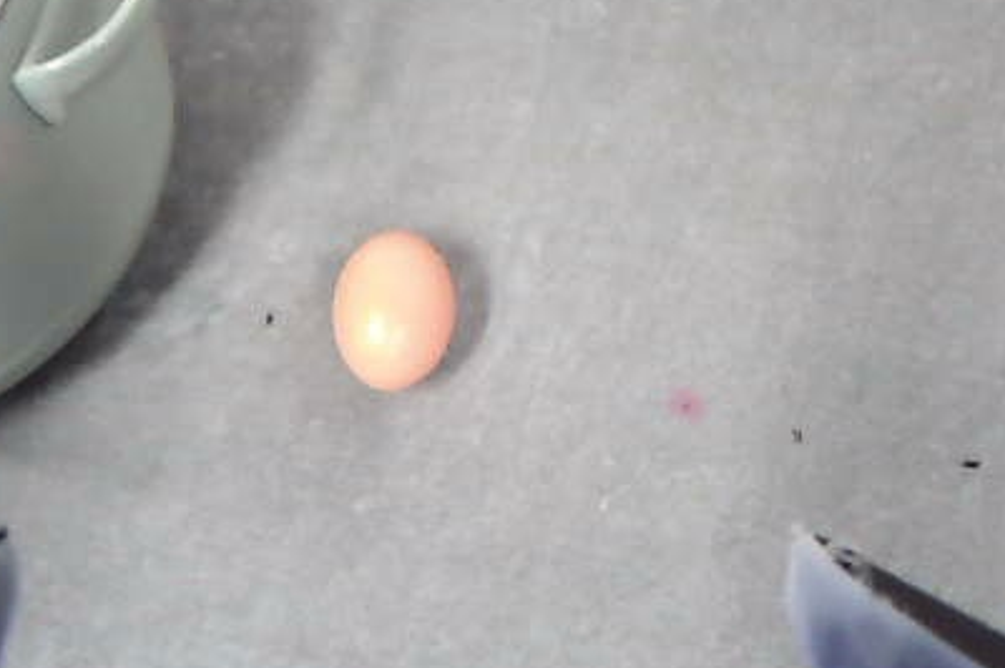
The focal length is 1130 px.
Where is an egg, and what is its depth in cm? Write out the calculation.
Pixel: (395, 312)
Endpoints: (394, 232), (394, 390)
Apparent span = 390 - 232 = 158 px
Real span ≈ 5.6 cm
Depth = focal length · real span / apparent span = 1130 · 5.6 / 158 = 40.1 cm
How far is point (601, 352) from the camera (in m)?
0.397
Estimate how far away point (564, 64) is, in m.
0.449
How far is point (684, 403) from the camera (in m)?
0.383
